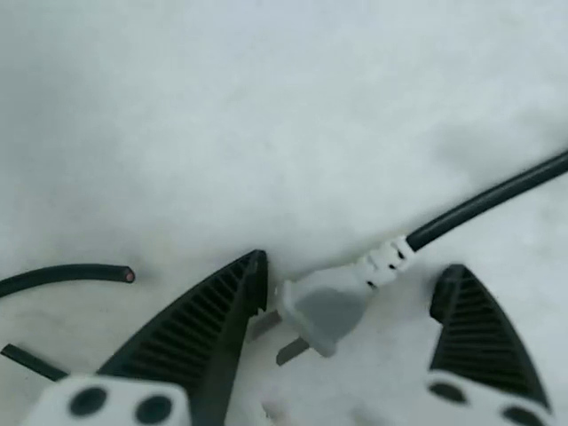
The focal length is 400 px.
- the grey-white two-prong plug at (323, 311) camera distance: 12.0 cm
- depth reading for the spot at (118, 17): 9.2 cm
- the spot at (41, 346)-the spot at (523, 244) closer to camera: the spot at (523, 244)
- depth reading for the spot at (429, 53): 9.2 cm
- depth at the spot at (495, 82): 9.4 cm
